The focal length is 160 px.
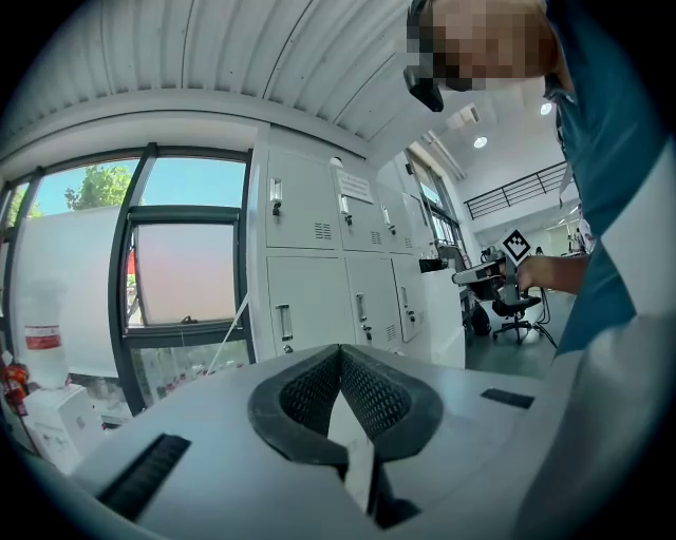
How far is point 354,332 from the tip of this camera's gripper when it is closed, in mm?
531

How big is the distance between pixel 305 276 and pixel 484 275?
1.653 feet

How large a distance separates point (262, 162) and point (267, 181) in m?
0.095

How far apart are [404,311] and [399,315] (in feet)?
0.123

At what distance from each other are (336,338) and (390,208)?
80.2 centimetres

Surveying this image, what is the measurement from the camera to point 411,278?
89.8 centimetres

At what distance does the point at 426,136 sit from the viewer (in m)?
3.661

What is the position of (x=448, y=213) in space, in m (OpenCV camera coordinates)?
(3.469, -1.691, 4.256)

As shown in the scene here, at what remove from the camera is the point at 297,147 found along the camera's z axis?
49.14 inches

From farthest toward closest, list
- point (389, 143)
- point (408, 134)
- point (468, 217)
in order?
1. point (468, 217)
2. point (389, 143)
3. point (408, 134)

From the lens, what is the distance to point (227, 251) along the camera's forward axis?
1104 millimetres

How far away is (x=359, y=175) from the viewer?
0.829m

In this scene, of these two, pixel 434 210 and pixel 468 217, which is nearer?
pixel 434 210

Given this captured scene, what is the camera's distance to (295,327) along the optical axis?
48.1 centimetres

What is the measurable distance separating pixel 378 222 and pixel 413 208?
23.48 inches

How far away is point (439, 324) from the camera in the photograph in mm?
932

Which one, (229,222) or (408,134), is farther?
(408,134)

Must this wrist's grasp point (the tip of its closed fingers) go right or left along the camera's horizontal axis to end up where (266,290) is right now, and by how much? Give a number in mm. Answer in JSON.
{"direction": "left", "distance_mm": 221}

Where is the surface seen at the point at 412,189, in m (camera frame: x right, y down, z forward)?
(1.256, -1.310, 2.364)

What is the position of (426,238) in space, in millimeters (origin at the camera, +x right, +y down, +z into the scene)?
(727, -235, 1194)

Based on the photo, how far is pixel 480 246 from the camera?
5.228m

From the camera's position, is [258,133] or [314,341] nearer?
[314,341]

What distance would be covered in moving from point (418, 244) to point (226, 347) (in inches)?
62.54

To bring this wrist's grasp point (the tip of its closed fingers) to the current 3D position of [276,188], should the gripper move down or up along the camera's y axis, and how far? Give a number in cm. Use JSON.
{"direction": "up", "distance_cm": 34.9}

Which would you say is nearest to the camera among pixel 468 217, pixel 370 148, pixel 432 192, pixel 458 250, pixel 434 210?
pixel 370 148

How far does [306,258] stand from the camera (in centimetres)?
55.3

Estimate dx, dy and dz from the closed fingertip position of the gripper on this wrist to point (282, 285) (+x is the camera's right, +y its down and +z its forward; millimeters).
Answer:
(-181, 3, 377)
